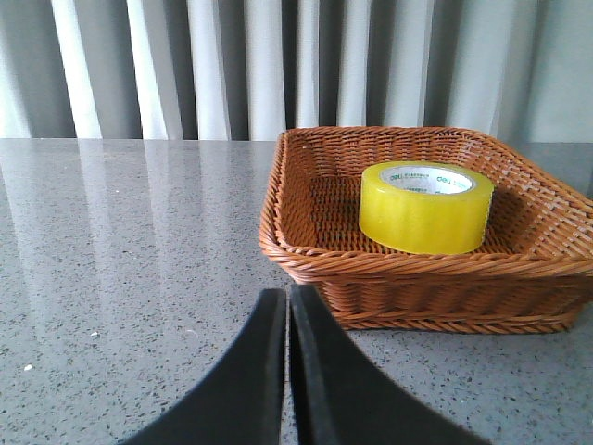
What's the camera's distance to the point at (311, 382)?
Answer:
Along the camera's viewing axis, the point at (311, 382) is 2.9 inches out.
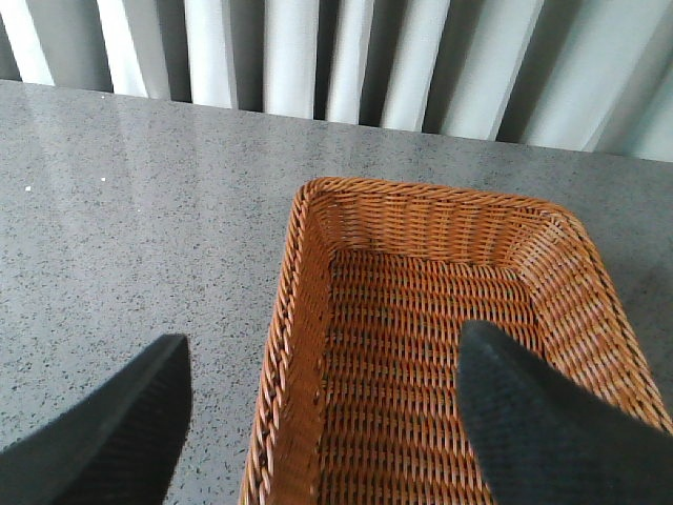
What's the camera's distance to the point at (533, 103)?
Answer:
Along the camera's viewing axis, the point at (533, 103) is 25.0 inches out.
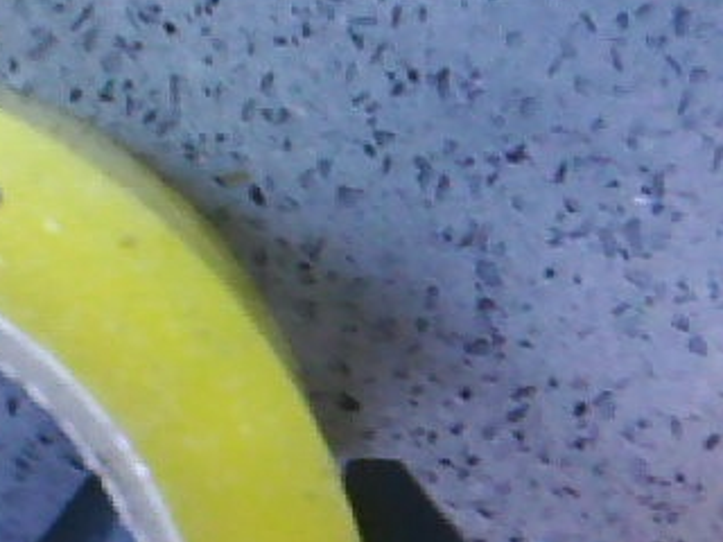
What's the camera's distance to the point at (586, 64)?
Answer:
Along the camera's viewing axis, the point at (586, 64) is 5.8 inches out.
